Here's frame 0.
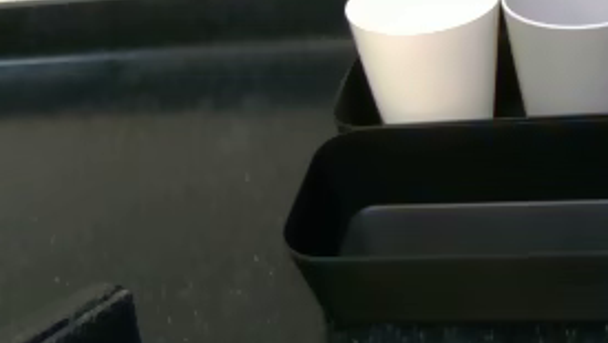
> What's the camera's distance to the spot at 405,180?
That's 0.342 m.
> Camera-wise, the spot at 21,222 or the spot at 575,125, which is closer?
The spot at 575,125, it seems.
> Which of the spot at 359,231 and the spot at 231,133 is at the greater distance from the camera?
I'd go with the spot at 231,133.
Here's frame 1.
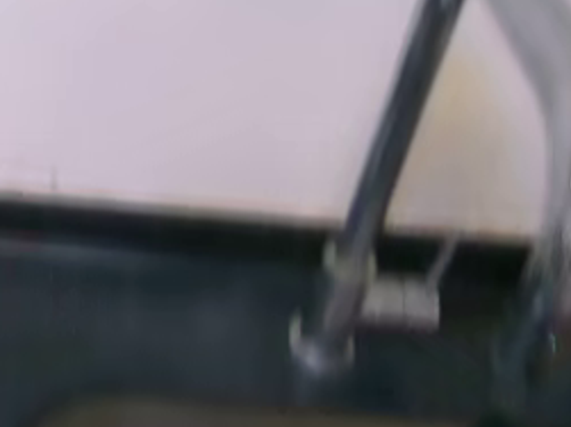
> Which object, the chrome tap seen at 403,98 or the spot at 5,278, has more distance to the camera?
The spot at 5,278 sits farther back.
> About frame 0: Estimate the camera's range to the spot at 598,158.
Depth: 0.307 m.
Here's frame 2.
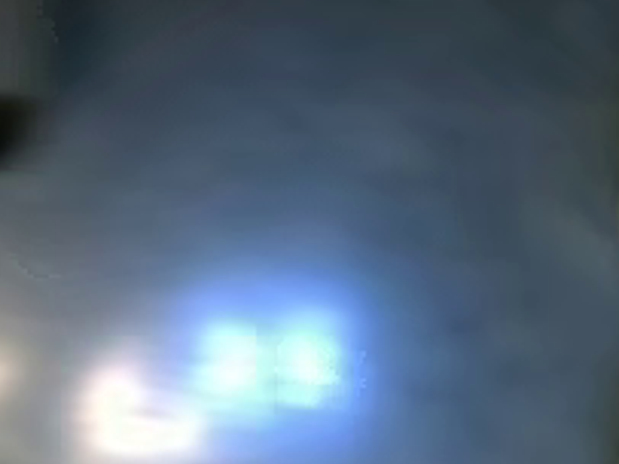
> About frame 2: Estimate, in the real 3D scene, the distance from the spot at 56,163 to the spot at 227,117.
Best guess: 0.054 m.
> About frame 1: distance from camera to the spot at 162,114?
It's about 0.548 m away.
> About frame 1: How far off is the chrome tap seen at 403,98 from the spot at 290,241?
Looks like 0.221 m.
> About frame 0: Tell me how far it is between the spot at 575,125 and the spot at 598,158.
It's about 0.020 m.
